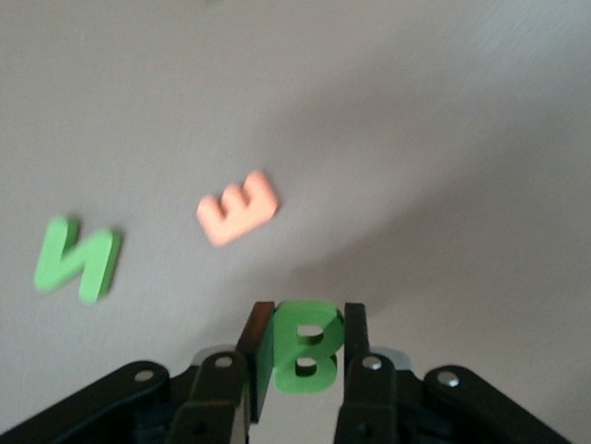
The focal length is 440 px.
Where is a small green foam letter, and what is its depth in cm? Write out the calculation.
Location: (62, 260)
Opposite edges: (42, 251), (113, 271)
Size in pixels = √((113 − 42)² + (271 − 251)²) = 74 px
Physical size ≈ 3.2 cm
Distance = focal length × physical size ÷ size in pixels = 440 × 3.2 ÷ 74 = 19.0 cm
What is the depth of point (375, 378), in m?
0.11
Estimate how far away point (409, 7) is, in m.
0.20
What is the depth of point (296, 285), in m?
0.20
